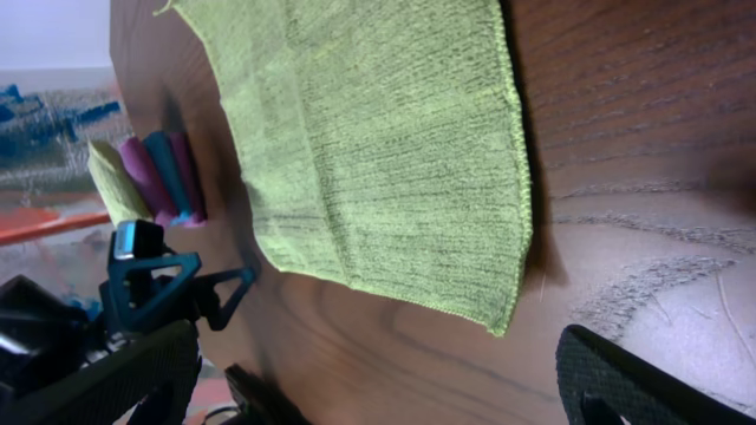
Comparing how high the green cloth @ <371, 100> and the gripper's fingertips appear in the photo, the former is higher.
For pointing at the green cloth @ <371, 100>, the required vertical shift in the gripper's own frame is up.
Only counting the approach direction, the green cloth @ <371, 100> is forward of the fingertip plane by 13 centimetres.
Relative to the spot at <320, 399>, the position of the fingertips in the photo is higher.
